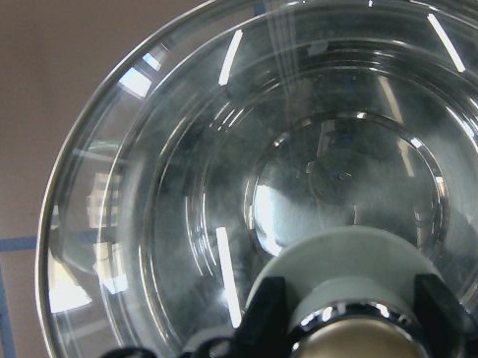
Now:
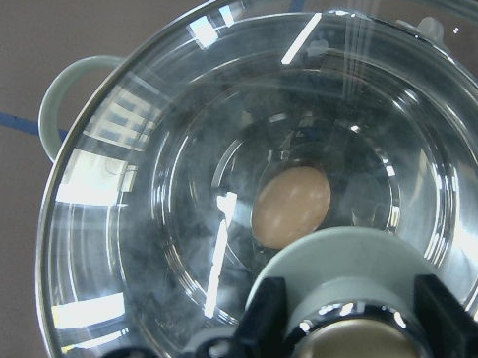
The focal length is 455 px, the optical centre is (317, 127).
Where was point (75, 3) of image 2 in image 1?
[61, 107]
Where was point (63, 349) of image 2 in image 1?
out of view
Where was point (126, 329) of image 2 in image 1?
out of view
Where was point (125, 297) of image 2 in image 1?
out of view
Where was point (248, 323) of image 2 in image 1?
on the gripper
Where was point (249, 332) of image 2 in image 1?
on the gripper
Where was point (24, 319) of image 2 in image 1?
out of view
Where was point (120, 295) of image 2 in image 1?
out of view
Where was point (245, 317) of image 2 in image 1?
on the gripper
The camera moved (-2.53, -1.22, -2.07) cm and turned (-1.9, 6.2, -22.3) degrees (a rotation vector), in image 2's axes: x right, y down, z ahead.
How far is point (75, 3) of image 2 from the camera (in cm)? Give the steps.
Match in image 1: (61, 107)
Lens distortion: small
With the camera's turn undone = (61, 107) rotated by (1.9, -6.2, 22.3) degrees = (24, -23)
Parallax in x = 24 − 75 = -51 px
Pixels from centre = 24 − 317 = -293 px
Depth = (focal length × move right − pixels from centre × move ahead) ÷ parallax = (455 × (-2.53) − (-293) × (-2.07)) ÷ (-51) = (-1151.15 − 606.51) ÷ (-51) = -1757.66 ÷ (-51) = 34.5 cm
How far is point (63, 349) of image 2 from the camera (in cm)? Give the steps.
Match in image 1: out of view, so can't triangulate
Depth by eye ≈ 18.5 cm
